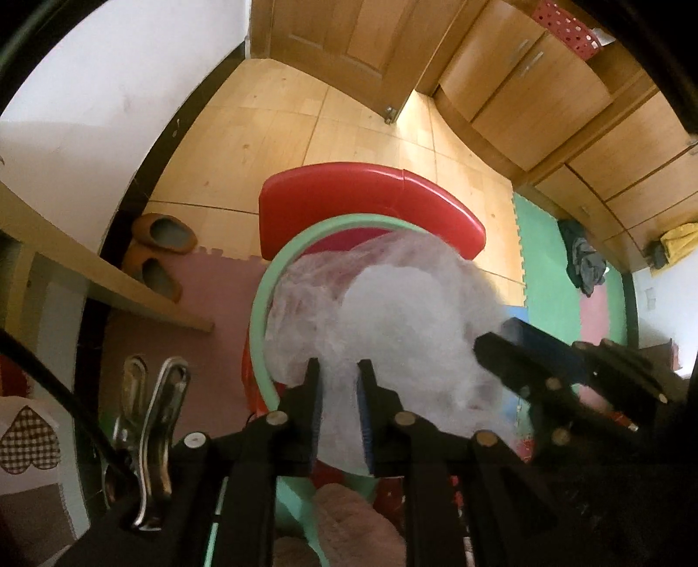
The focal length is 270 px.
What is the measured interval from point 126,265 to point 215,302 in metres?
0.311

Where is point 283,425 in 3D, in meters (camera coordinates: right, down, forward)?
(-0.017, 0.039, 0.074)

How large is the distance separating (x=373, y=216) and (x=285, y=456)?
0.754ft

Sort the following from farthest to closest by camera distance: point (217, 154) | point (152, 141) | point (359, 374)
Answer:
point (217, 154) → point (152, 141) → point (359, 374)

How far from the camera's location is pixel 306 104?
2.907ft

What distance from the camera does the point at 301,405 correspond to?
0.287 ft

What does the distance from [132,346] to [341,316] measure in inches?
29.67

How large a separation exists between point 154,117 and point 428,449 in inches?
38.36

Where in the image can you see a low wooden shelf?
[131, 292]

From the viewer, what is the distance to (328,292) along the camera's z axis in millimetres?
130

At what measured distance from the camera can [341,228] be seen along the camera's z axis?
0.243m

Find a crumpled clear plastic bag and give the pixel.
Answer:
(393, 314)

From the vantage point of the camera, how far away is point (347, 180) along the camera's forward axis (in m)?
0.256

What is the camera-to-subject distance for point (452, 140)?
100.2cm

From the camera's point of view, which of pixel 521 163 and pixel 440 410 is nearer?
pixel 440 410

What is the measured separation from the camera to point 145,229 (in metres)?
0.593

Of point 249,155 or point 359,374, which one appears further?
point 249,155

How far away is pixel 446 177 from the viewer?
929 mm

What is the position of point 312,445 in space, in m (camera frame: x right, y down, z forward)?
(-0.007, 0.044, 0.071)
